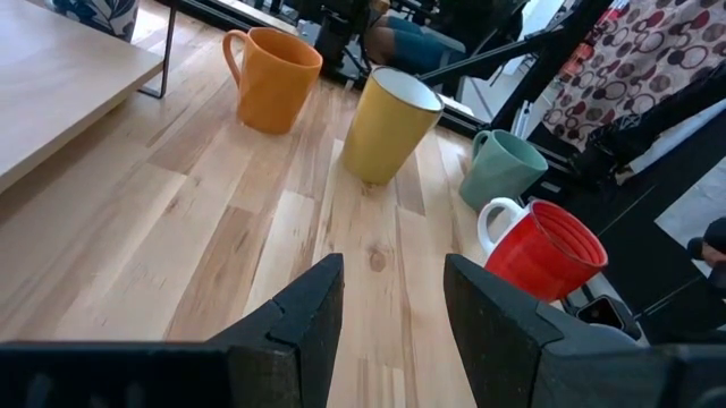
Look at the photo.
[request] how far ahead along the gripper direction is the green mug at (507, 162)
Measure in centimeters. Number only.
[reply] 37.2
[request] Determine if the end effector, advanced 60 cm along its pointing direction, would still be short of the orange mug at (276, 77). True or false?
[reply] False
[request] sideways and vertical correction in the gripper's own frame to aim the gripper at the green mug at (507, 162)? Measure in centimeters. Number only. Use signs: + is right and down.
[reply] (+17.3, +5.2)
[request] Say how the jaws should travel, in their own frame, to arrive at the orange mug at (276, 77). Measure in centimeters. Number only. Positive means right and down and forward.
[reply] (-10.9, -5.2, +32.9)
